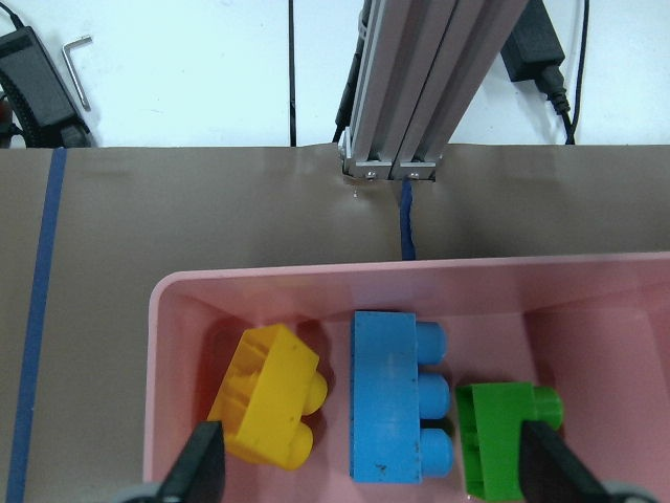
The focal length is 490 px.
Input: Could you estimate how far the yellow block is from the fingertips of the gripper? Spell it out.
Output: One hundred nineteen millimetres
